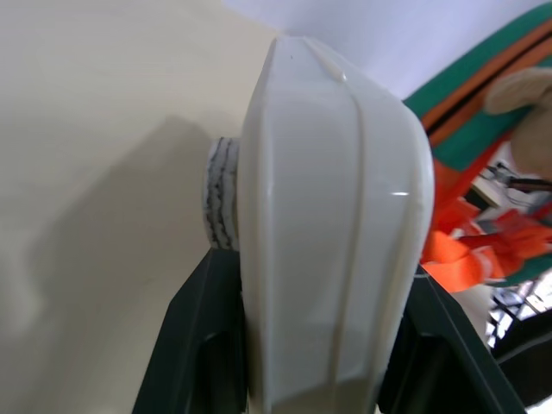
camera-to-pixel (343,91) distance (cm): 6.6
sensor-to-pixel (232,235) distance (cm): 7.4
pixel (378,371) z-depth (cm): 6.1
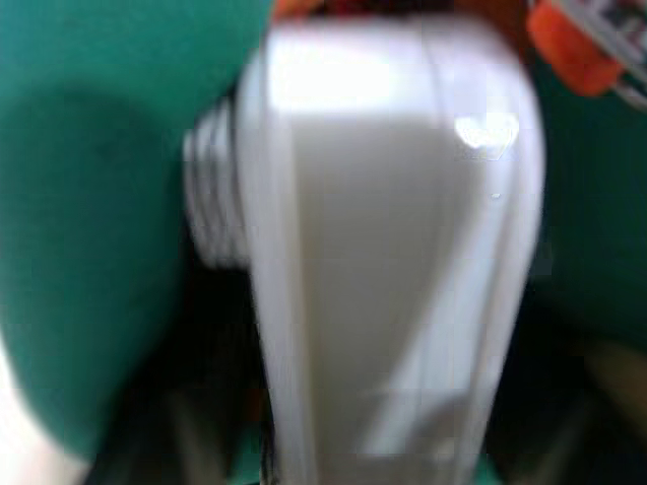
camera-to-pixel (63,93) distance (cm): 5.2
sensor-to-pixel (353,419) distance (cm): 5.9
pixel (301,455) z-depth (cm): 6.2
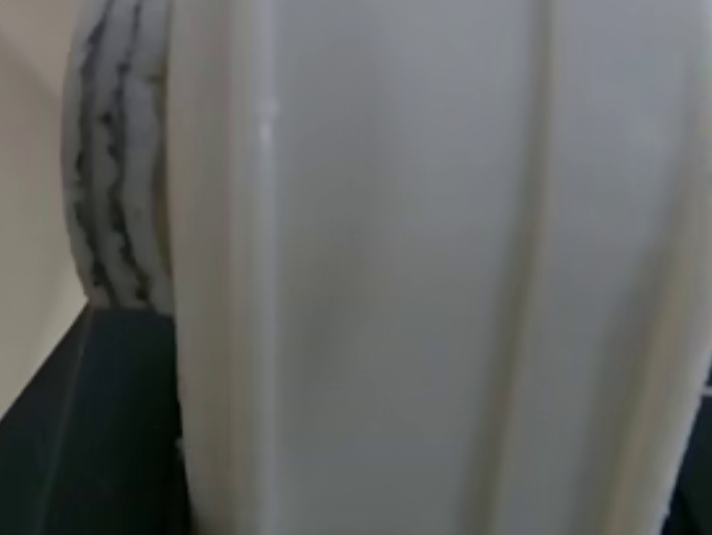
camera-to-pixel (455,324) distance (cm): 5.8
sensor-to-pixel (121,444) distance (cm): 6.5
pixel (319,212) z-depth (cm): 5.6
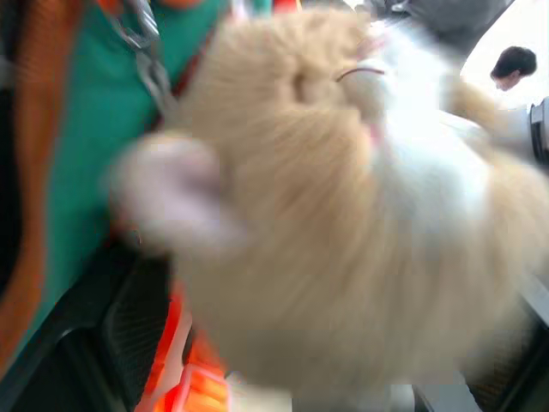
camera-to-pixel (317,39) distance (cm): 6.7
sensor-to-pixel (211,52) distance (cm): 6.9
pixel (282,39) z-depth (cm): 6.6
